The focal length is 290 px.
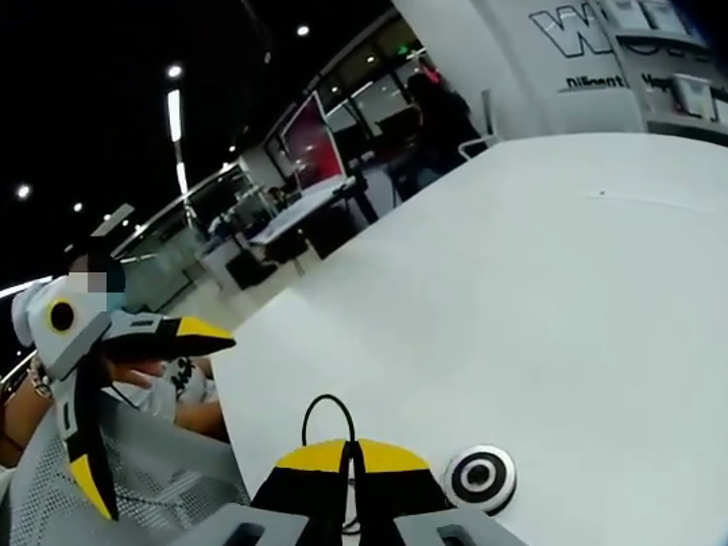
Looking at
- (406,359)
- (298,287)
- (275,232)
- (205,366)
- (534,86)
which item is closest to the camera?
(406,359)

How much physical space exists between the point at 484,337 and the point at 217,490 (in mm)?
286

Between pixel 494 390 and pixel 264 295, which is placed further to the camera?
pixel 264 295

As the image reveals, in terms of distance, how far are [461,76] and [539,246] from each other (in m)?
2.252

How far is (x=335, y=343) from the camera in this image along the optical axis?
324 millimetres

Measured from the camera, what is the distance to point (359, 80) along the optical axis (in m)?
3.104

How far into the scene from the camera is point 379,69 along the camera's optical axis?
2844 mm

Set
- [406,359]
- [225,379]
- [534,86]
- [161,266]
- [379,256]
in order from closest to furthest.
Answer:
1. [406,359]
2. [225,379]
3. [379,256]
4. [534,86]
5. [161,266]

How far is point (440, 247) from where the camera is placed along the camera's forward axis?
414 mm

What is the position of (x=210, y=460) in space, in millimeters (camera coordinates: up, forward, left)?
(-187, 212, 155)

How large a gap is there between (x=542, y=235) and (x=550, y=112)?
2.007 m

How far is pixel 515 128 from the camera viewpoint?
1.776 metres

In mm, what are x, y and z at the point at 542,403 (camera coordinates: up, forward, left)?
(-84, 150, -122)

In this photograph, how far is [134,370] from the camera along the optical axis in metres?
0.199

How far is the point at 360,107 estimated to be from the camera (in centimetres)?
334.5

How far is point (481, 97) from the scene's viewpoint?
5.940ft

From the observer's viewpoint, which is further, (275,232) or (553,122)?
(553,122)

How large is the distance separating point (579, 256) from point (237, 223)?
362.5cm

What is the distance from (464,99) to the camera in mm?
1917

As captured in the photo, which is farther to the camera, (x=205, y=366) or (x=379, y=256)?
(x=205, y=366)

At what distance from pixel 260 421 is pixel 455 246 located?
33.9cm

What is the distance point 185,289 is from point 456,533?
5232 millimetres

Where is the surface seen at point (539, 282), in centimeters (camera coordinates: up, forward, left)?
(-0.6, 25.0, -17.8)
